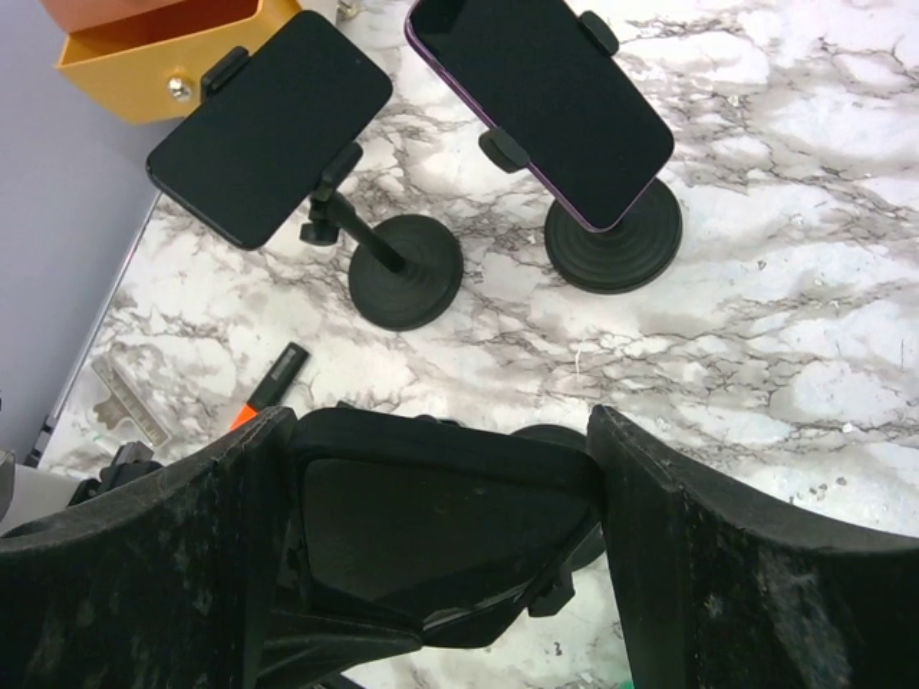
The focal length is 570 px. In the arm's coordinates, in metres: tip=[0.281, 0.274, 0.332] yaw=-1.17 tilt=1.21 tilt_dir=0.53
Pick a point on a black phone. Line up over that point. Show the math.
Black phone: at (250, 154)
Spot straight below the gripper: (441, 422)
Offset right in the image ≈ -0.140 m
Offset up in the image ≈ 0.170 m
Image right, in the arm's axes = (cos(yaw), sin(yaw)) = (cos(-1.17), sin(-1.17)) = (0.390, -0.921)
Image up, in the arm's axes = (-sin(yaw), cos(yaw)) = (0.921, 0.390)
Move = offset right × image right + offset up × image up = -0.140 × (0.390, -0.921) + 0.170 × (0.921, 0.390) = (0.102, 0.195) m
Goal = tip + move = (0.281, 0.274) + (0.102, 0.195) = (0.383, 0.469) m
Distance to move = √(0.102² + 0.195²) = 0.220 m
Lined up already (within 0.02 m)? 0.220 ≥ 0.02, so no
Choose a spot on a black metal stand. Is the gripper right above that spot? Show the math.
Black metal stand: at (407, 264)
Spot straight below the gripper: (441, 422)
Offset right in the image ≈ -0.145 m
Offset up in the image ≈ 0.204 m
Image right, in the arm's axes = (cos(yaw), sin(yaw)) = (cos(-1.17), sin(-1.17)) = (0.390, -0.921)
Image up, in the arm's axes = (-sin(yaw), cos(yaw)) = (0.921, 0.390)
Move = offset right × image right + offset up × image up = -0.145 × (0.390, -0.921) + 0.204 × (0.921, 0.390) = (0.131, 0.213) m
Goal = tip + move = (0.281, 0.274) + (0.131, 0.213) = (0.412, 0.487) m
Distance to move = √(0.131² + 0.213²) = 0.250 m
Lined up (within 0.02 m)? 0.250 ≥ 0.02, so no
